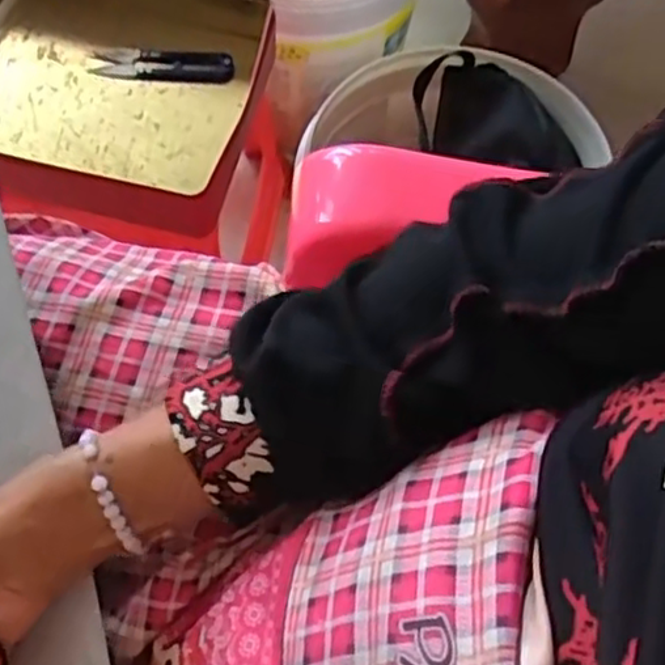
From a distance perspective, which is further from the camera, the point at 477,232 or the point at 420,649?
the point at 477,232

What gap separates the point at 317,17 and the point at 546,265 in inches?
21.24

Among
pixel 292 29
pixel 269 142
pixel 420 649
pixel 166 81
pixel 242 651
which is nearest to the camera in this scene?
pixel 420 649

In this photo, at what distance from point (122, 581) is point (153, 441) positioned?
0.106 m

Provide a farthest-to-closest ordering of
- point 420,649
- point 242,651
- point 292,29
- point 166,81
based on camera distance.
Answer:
point 292,29 > point 166,81 > point 242,651 > point 420,649

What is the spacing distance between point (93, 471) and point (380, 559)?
12.1 cm

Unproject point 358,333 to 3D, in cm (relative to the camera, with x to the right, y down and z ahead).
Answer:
(1.0, 0.0, 34.0)

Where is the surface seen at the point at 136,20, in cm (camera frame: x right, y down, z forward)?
(-16.7, -26.7, 68.2)

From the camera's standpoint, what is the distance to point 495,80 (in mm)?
737

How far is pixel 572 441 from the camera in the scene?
0.293 metres

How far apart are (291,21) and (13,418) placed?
0.517m

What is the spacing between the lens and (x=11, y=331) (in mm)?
385

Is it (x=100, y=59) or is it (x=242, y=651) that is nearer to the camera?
(x=242, y=651)

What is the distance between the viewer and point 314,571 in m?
0.324

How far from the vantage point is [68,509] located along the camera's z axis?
0.334m

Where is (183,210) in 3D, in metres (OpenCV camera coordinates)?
(-0.106, -0.087, 0.577)

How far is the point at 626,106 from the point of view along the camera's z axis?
1110mm

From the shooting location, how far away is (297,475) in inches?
13.62

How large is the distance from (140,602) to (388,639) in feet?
0.484

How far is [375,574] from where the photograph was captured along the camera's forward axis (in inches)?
11.87

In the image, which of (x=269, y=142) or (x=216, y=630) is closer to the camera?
(x=216, y=630)

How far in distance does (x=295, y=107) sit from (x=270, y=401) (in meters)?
0.623

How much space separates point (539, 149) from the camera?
0.692 metres
